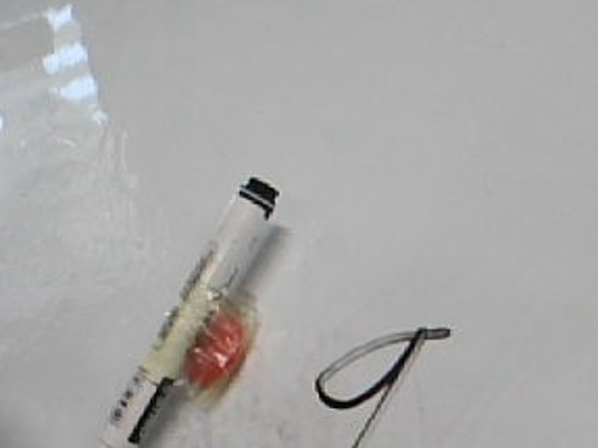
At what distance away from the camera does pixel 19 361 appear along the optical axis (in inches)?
18.28

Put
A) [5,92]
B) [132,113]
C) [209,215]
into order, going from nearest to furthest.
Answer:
[209,215] < [132,113] < [5,92]

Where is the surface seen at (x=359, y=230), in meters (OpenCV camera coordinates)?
(0.021, 0.002, 0.359)

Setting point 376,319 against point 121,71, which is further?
point 121,71

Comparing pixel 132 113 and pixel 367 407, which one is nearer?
pixel 367 407

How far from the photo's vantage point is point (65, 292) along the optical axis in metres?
0.46

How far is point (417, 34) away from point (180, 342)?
0.14m

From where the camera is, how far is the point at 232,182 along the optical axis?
418mm

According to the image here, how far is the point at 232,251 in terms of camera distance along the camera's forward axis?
363mm

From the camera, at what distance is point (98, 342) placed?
0.43 meters

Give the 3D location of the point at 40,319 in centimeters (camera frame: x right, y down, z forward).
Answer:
(-12.1, 4.5, 46.8)

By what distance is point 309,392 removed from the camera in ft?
1.12

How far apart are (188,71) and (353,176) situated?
0.13m

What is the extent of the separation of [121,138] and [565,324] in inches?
10.35

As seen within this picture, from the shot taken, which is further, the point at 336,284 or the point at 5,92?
the point at 5,92

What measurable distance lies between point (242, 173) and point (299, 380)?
0.336ft

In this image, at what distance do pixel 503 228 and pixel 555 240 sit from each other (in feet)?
0.06

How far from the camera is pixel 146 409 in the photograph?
1.190 feet

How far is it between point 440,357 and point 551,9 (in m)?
0.12

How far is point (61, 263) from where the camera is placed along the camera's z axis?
477 mm

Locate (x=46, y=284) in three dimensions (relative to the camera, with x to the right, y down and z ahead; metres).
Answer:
(-0.121, 0.029, 0.479)

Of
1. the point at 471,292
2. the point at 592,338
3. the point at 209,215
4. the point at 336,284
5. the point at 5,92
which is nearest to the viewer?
the point at 592,338

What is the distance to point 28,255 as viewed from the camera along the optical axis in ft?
1.64
